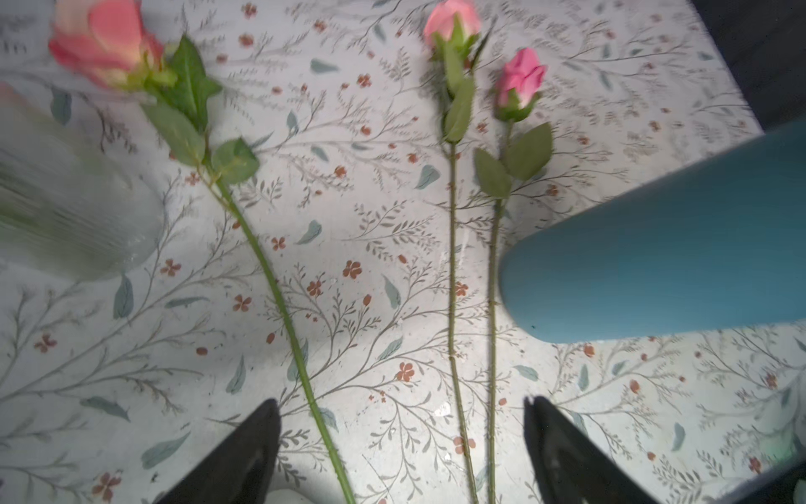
Query: If the green flower stem located at column 222, row 186 and the blue vase located at column 684, row 256 were both pushed leftward across the camera's view, which of the blue vase located at column 684, row 256 or the green flower stem located at column 222, row 186 would be in the lead?
Result: The green flower stem.
Query: To get the blue vase located at column 684, row 256 closer to the gripper, should someone slide it right or left in the camera image?
Result: Left.
Query: If you had to point to where the green flower stem located at column 222, row 186 is, would you point right or left of centre?
Result: Left.
Query: Sorting objects by depth in ascending order, with depth measured from the camera, which comes last, the blue vase located at column 684, row 256 or the green flower stem located at column 222, row 186?
Result: The green flower stem.
